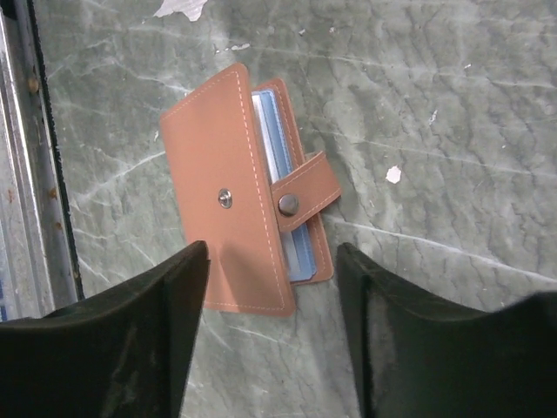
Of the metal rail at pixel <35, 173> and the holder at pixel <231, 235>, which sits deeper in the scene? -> The metal rail is farther.
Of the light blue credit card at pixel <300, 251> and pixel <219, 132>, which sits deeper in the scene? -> The light blue credit card at pixel <300, 251> is farther.
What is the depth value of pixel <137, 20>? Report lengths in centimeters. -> Somewhere near 20.7cm.
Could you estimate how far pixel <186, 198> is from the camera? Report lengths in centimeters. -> It's 17.4cm away.
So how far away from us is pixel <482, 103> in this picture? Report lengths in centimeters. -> The depth is 14.4cm.
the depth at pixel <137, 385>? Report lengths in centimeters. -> Estimated at 8.2cm.
